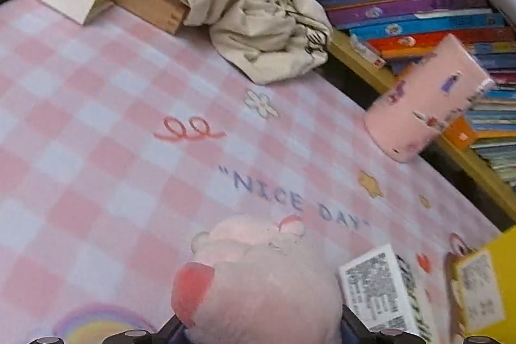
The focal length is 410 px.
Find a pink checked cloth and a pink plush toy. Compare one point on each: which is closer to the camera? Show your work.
Pink checked cloth: at (26, 184), depth: about 20.1 cm
Pink plush toy: at (258, 296), depth: about 12.0 cm
Compare the depths: 12.0 < 20.1
Closer: pink plush toy
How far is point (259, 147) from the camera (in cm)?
34.2
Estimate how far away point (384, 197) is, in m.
0.423
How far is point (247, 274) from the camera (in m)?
0.124
